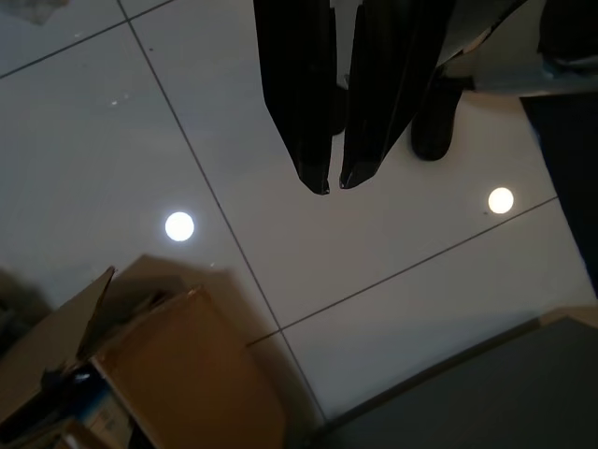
At what distance from the camera does the point at [425, 247] appear?
=> Approx. 0.669 meters
Quick one: depth of the point at [277, 266]?
=> Approx. 0.660 meters
When you look at this photo, can you tell me which of the two, the point at [540, 82] or the point at [431, 225], is positioned farther away from the camera that took it?
=> The point at [431, 225]
Determine whether the point at [223, 169] is positioned at a distance of less than 0.9 meters from the camera. Write 1 for yes and 0 for no.
=> 1
Can you tell how far the point at [562, 219] is from the camera?
=> Approx. 0.674 meters
Looking at this photo, what's the depth of the point at [285, 211]?
=> Approx. 0.650 meters
